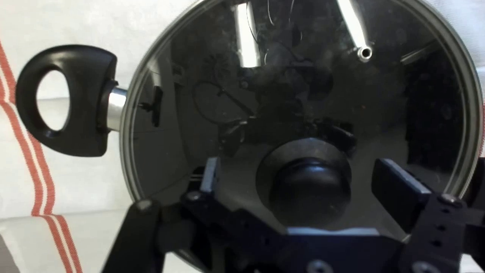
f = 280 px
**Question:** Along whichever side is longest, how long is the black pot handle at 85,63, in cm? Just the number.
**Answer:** 8.1

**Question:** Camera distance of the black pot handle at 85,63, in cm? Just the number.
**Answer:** 19.4

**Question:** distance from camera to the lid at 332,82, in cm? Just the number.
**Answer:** 17.5

